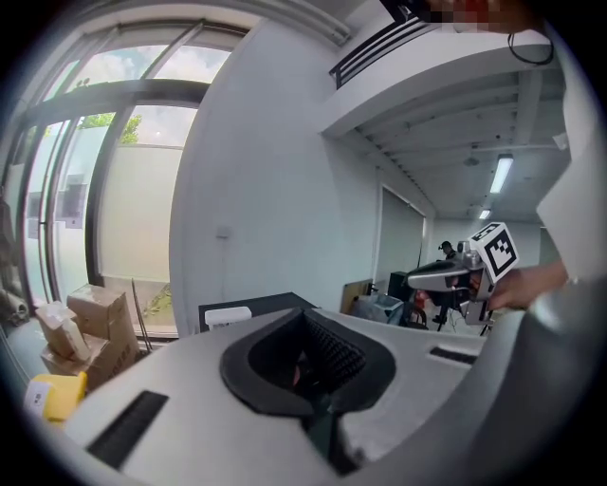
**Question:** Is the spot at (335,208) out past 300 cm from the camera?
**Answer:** Nope

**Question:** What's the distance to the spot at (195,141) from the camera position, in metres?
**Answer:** ~0.807 m

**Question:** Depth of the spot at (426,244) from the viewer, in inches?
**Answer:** ~165.2 in

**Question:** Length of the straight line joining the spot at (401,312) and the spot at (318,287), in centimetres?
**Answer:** ~130.3 cm

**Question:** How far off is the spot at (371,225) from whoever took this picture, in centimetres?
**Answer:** ~197.4 cm

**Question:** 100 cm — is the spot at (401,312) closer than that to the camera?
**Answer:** Nope

